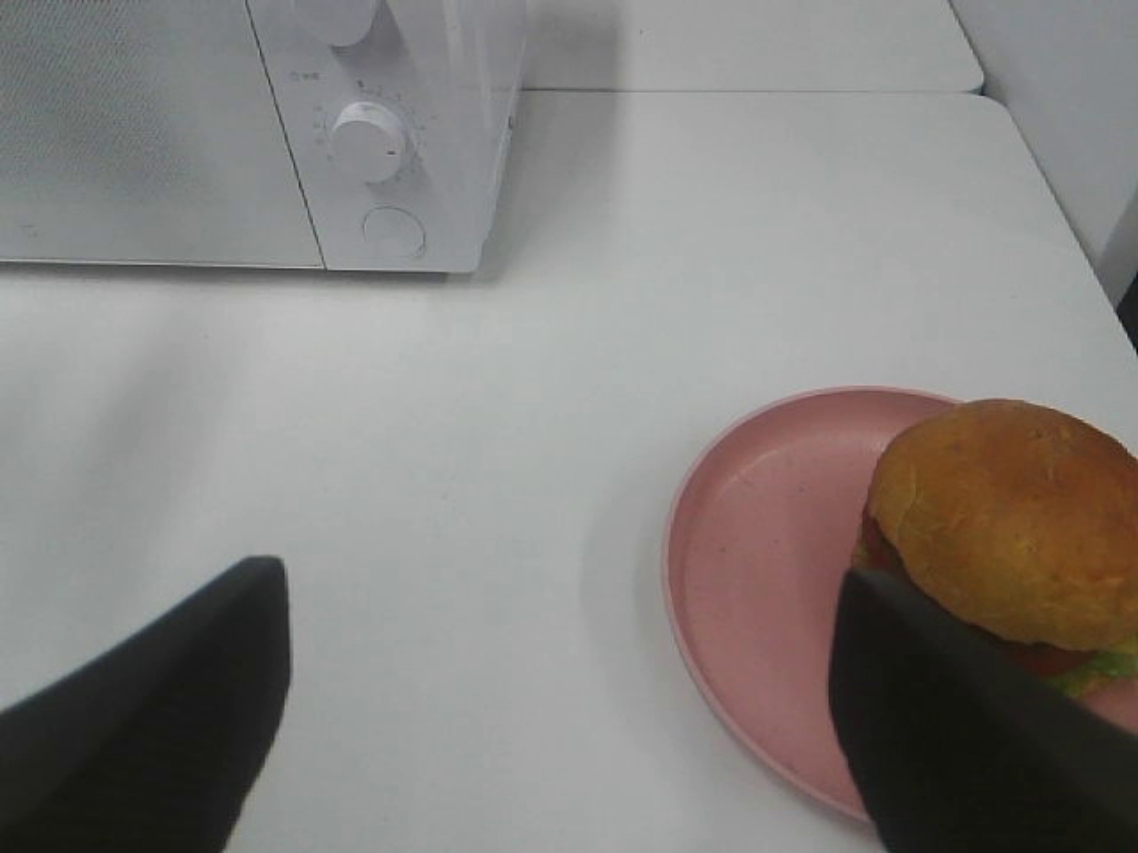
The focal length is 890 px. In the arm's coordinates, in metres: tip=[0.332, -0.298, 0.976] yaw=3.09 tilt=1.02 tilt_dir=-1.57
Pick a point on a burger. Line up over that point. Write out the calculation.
Burger: at (1014, 523)
Where the gripper would land: below the picture
Offset right in the picture: about 0.132 m
Offset up in the picture: about 0.089 m
Picture right, in the arm's axes = (cos(yaw), sin(yaw)) = (cos(3.09), sin(3.09)) = (-0.999, 0.052)
Picture up, in the arm's axes = (-sin(yaw), cos(yaw)) = (-0.052, -0.999)
Move = offset right * picture right + offset up * picture up = 0.132 * (-0.999, 0.052) + 0.089 * (-0.052, -0.999) = (-0.136, -0.082) m
New position = tip + move = (0.332, -0.298) + (-0.136, -0.082) = (0.196, -0.380) m
Length of the move = sqrt((-0.136)^2 + (-0.082)^2) = 0.159 m
Lined up to begin with (within 0.02 m)? 0.159 >= 0.02, so no
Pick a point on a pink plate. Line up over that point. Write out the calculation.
Pink plate: at (765, 535)
Where the gripper would land: below the picture
Offset right in the picture: about 0.076 m
Offset up in the picture: about 0.143 m
Picture right, in the arm's axes = (cos(yaw), sin(yaw)) = (cos(3.09), sin(3.09)) = (-0.999, 0.052)
Picture up, in the arm's axes = (-sin(yaw), cos(yaw)) = (-0.052, -0.999)
Move = offset right * picture right + offset up * picture up = 0.076 * (-0.999, 0.052) + 0.143 * (-0.052, -0.999) = (-0.083, -0.139) m
New position = tip + move = (0.332, -0.298) + (-0.083, -0.139) = (0.249, -0.437) m
Length of the move = sqrt((-0.083)^2 + (-0.139)^2) = 0.162 m
Lined up to begin with (within 0.02 m)? 0.162 >= 0.02, so no
